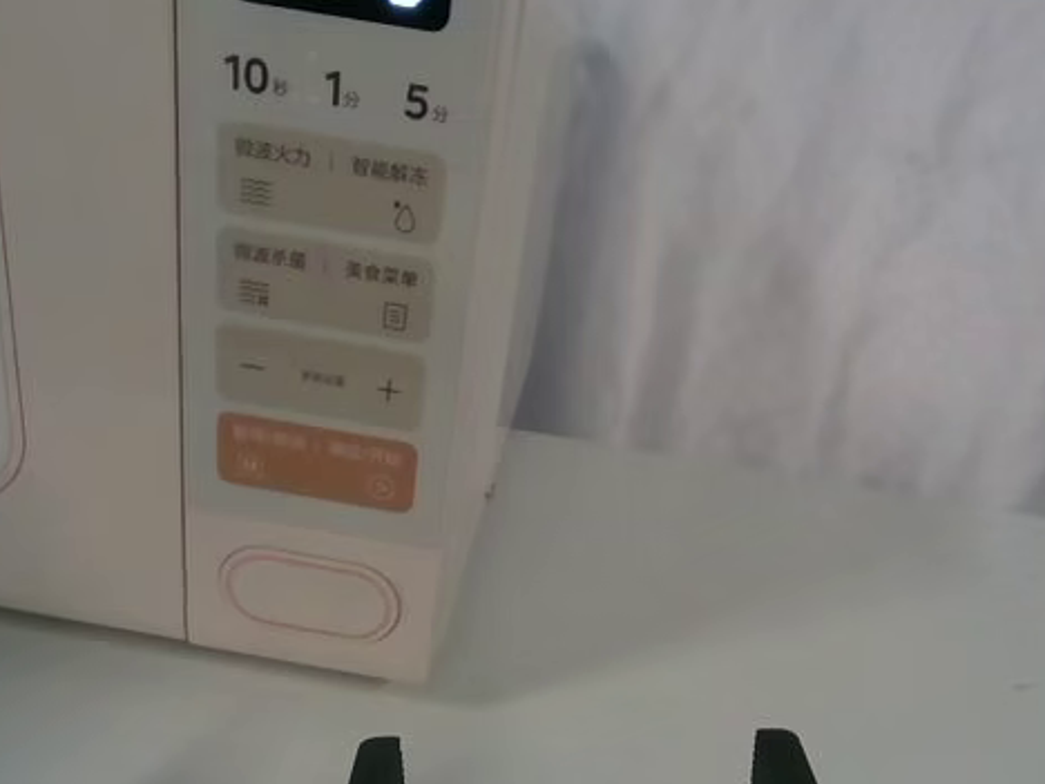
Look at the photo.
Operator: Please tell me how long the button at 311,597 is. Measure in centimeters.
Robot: around 5.6 centimeters
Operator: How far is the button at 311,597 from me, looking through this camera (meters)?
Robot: Roughly 0.274 meters.
